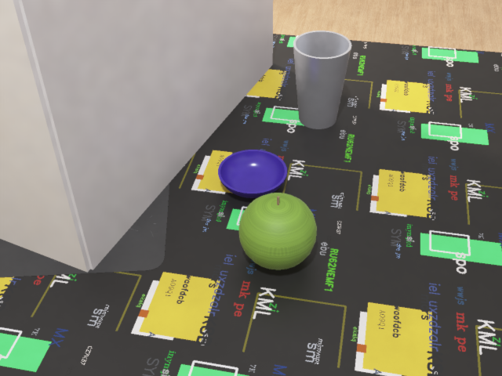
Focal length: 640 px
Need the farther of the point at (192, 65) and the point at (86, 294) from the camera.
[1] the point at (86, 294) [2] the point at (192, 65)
2
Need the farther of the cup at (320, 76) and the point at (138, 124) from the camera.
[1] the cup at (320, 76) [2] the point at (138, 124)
1
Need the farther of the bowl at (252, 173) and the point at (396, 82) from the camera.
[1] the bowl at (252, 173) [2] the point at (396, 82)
2
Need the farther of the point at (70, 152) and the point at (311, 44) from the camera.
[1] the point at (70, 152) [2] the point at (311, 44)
2
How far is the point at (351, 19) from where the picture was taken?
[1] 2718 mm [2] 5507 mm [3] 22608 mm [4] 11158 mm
1
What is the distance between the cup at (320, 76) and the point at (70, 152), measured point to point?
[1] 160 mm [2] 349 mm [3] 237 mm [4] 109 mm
2
